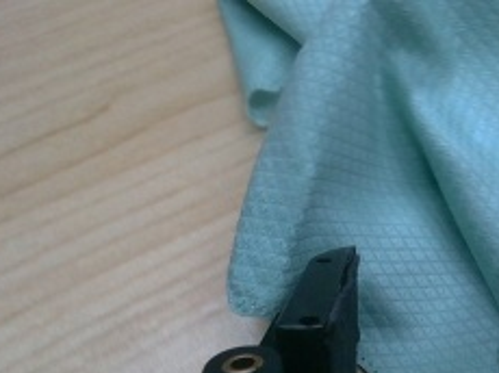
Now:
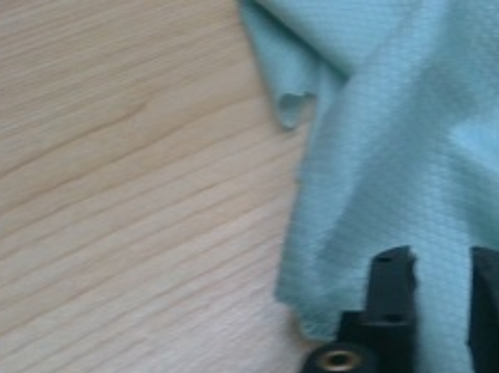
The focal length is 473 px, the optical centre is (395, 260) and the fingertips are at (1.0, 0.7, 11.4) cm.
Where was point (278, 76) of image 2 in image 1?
[252, 70]
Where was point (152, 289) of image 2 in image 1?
[94, 310]
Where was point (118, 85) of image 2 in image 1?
[82, 86]
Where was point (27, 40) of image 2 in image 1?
out of view
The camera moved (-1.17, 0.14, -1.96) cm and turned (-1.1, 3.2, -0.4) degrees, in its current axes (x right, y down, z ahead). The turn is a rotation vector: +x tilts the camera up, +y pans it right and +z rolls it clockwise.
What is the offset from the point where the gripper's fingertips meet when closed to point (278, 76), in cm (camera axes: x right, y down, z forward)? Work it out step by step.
Same point in image 1: (252, 70)
Lens distortion: small
Corrected for the turn = (252, 70) rotated by (1.1, -3.2, 0.4) degrees = (223, 55)
Disparity in x = 223 - 278 = -55 px
Pixels from centre = 223 - 395 = -172 px
Depth = (focal length * move right - pixels from centre * move ahead) / disparity = (473 * (-1.17) - (-172) * (-1.96)) / (-55) = (-553.41 - 337.12) / (-55) = -890.53 / (-55) = 16.2 cm
Right of the camera = (x - centre x) * depth / focal length = (278 - 395) * 16.2 / 473 = -4.0 cm
Down from the camera = (y - centre y) * depth / focal length = (76 - 260) * 16.2 / 473 = -6.3 cm
Offset = (right, down, depth) - fingertips = (-4.0, -6.3, 16.2) - (1.0, 0.7, 11.4) = (-5.0, -7.0, 4.8) cm
If I closed now, would that point be between the fingertips? no
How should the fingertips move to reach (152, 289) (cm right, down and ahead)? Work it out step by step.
Same point in image 1: (94, 310)
Lens distortion: small
Corrected for the turn = (94, 310) rotated by (1.1, -3.2, 0.4) degrees = (56, 300)
Disparity in x = 56 - 152 = -96 px
Pixels from centre = 56 - 395 = -339 px
Depth = (focal length * move right - pixels from centre * move ahead) / disparity = (473 * (-1.17) - (-339) * (-1.96)) / (-96) = (-553.41 - 664.44) / (-96) = -1217.85 / (-96) = 12.7 cm
Right of the camera = (x - centre x) * depth / focal length = (152 - 395) * 12.7 / 473 = -6.5 cm
Down from the camera = (y - centre y) * depth / focal length = (289 - 260) * 12.7 / 473 = 0.8 cm
Offset = (right, down, depth) - fingertips = (-6.5, 0.8, 12.7) - (1.0, 0.7, 11.4) = (-7.5, 0.1, 1.3) cm
If I closed now, would that point be between the fingertips? no
